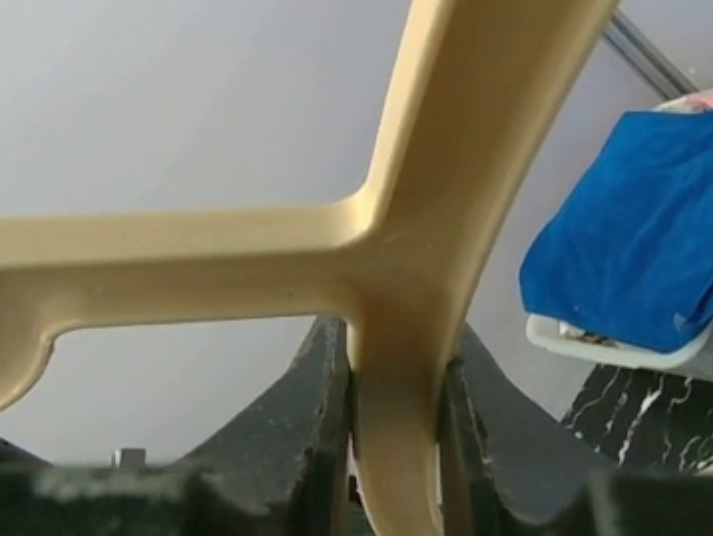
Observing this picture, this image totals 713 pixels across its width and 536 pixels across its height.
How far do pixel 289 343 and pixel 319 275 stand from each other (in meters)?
0.782

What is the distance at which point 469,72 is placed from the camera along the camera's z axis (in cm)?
8.0

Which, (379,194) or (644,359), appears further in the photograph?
(644,359)

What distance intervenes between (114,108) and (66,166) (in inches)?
2.93

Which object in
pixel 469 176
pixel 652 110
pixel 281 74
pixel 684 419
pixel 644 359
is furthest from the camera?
pixel 652 110

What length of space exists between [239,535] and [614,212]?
0.833m

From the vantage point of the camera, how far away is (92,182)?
80.1 cm

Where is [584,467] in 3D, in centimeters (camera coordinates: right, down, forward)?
(2.3, 2.0, 7.8)

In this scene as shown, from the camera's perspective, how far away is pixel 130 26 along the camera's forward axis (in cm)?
79.3

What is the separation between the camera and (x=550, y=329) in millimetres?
858

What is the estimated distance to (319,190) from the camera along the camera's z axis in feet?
2.840

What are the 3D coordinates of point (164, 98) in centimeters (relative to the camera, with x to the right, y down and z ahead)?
(-19.7, -17.5, 81.0)

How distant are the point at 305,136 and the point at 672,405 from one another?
480 millimetres

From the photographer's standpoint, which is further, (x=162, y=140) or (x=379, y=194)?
(x=162, y=140)

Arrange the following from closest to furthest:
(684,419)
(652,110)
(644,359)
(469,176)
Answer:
(469,176) < (644,359) < (684,419) < (652,110)

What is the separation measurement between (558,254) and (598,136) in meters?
0.217

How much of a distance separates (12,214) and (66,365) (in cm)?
16.2

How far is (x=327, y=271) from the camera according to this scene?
0.099m

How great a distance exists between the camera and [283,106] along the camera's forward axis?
0.844m

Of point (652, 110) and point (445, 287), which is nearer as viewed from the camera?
point (445, 287)

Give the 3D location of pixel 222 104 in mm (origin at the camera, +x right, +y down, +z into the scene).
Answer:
(-141, -173, 826)

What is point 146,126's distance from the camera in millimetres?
808

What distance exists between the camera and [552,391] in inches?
36.89
